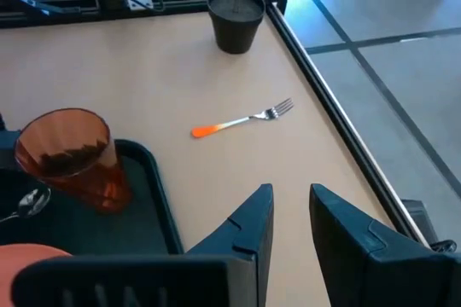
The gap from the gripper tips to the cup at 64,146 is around 0.350 metres.
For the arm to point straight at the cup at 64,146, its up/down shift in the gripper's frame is 0.053 metres down.
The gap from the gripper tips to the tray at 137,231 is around 0.381 metres.
